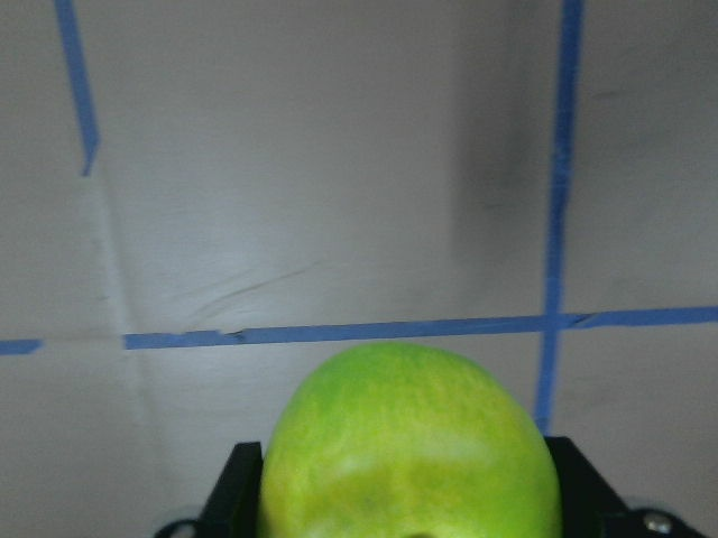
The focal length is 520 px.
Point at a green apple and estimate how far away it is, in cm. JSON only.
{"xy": [399, 442], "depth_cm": 12.3}
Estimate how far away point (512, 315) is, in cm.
29.1
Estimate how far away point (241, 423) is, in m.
0.32
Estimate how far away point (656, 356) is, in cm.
29.5
